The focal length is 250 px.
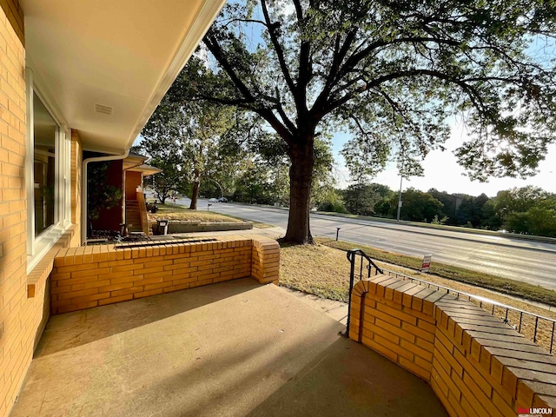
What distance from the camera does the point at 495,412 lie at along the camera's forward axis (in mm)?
1285

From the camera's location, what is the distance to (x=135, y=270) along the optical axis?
309 centimetres

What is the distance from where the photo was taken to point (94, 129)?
15.8 feet

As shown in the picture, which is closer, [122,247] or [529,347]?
[529,347]

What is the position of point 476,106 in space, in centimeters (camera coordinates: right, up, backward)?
(546, 281, -689)

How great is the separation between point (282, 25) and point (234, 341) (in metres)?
9.69

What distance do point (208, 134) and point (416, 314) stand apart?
17.5 m

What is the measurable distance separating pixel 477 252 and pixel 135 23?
51.2 ft

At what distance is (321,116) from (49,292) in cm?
887

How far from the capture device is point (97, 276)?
2.85 meters

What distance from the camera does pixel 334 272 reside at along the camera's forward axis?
6539mm

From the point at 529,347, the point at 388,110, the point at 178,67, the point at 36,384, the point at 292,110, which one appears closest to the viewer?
the point at 529,347

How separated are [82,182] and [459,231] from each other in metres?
25.5

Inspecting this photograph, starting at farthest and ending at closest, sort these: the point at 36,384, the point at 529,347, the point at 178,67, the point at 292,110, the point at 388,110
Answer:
the point at 292,110 → the point at 388,110 → the point at 178,67 → the point at 36,384 → the point at 529,347

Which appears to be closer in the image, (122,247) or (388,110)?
(122,247)

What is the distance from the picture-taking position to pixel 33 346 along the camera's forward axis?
79.3 inches

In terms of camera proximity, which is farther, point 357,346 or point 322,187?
point 322,187

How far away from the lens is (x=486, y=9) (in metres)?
4.45

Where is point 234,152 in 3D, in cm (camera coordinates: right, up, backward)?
(-183, 238, -1065)

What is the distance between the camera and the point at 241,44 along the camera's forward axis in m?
8.08

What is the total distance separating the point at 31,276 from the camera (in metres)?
1.98

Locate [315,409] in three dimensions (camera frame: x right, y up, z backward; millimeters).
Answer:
(256, -1364, -1699)

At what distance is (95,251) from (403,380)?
11.0 feet
